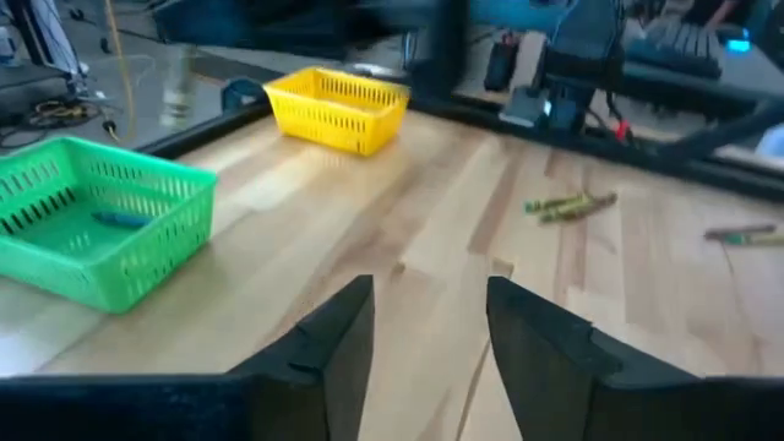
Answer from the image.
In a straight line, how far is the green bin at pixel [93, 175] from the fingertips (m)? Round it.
Approximately 0.34 metres
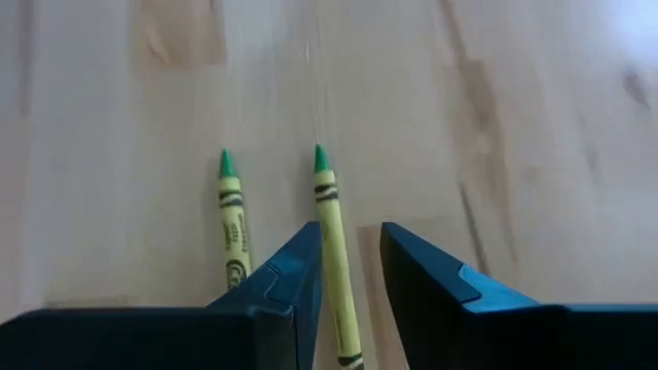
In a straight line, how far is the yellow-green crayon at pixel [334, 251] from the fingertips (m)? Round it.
Approximately 0.02 metres
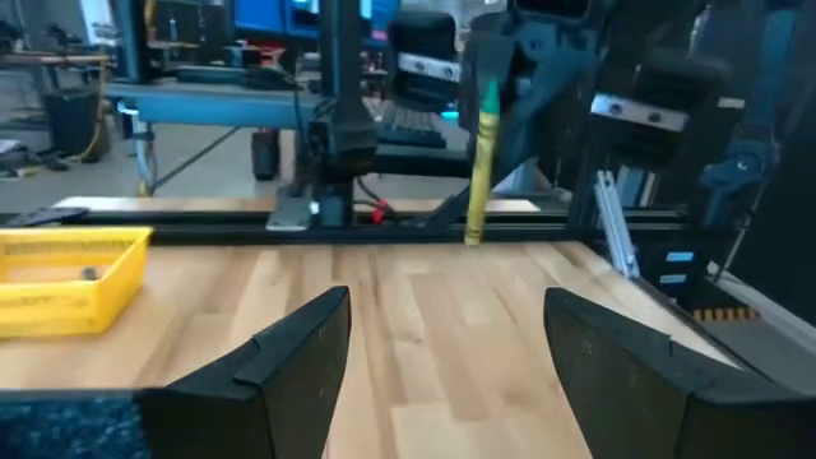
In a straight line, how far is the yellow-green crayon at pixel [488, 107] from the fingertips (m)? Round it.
Approximately 0.12 metres
